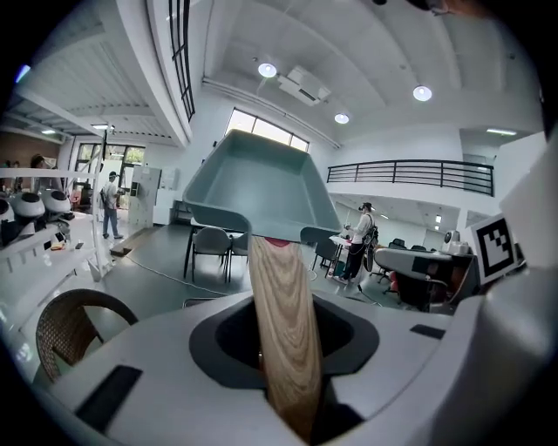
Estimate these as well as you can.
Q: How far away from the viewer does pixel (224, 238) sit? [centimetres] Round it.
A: Estimated at 147 centimetres.
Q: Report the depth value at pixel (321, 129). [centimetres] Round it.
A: Maybe 497 centimetres.
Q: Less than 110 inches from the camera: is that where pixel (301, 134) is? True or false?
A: false
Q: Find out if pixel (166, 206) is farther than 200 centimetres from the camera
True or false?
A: true
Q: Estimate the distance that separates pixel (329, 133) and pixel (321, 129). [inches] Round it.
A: That's roughly 20 inches.
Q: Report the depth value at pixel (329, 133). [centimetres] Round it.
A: It's 520 centimetres away.
